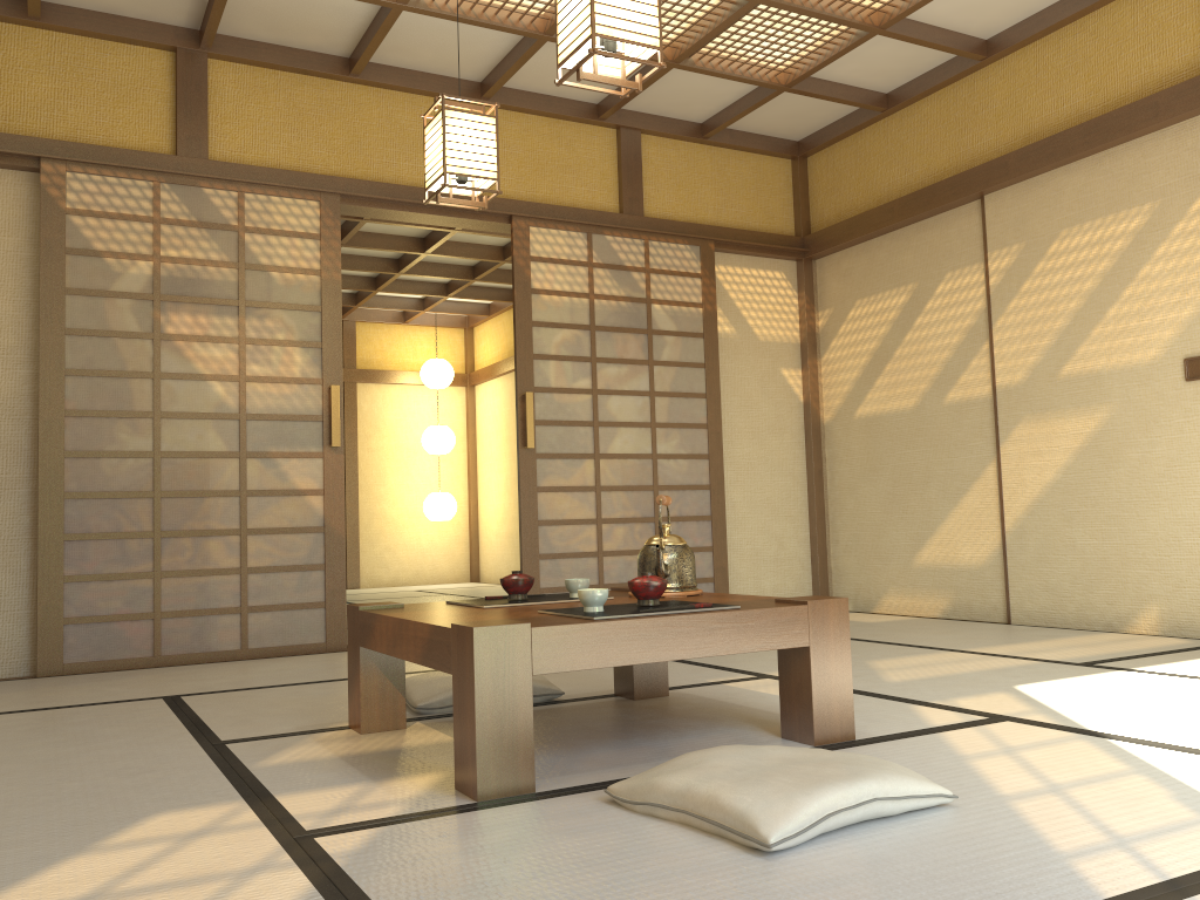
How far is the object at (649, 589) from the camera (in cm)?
258.5
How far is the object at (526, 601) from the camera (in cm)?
301.5
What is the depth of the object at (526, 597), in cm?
312.3
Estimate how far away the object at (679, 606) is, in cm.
245.3
